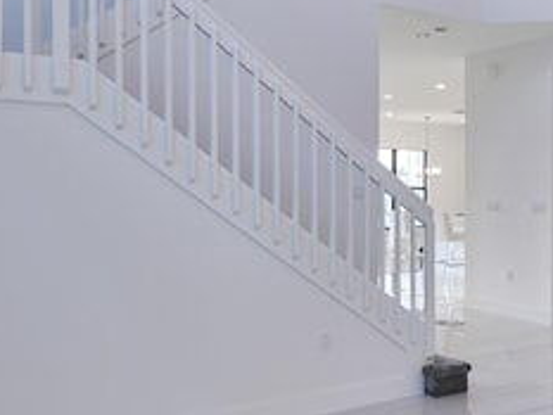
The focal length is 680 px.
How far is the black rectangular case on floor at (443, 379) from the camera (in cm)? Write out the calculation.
Edge pixels: (421, 369), (471, 369)
Physical span: about 30.8 cm
Apparent span = 471 - 421 = 50 px
Distance = focal length * physical span / apparent span = 680 * 30.8 / 50 = 418.9 cm
